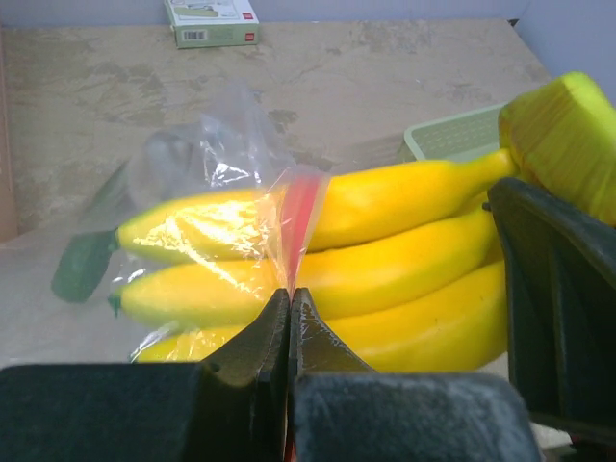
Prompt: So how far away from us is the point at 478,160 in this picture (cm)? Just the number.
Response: 15.3

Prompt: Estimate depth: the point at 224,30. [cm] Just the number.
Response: 49.0

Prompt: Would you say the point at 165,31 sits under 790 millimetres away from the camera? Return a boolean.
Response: true

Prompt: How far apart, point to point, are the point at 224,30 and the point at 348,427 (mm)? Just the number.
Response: 555

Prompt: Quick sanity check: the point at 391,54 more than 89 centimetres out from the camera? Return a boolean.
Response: false

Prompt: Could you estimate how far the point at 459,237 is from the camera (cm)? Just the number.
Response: 15.4

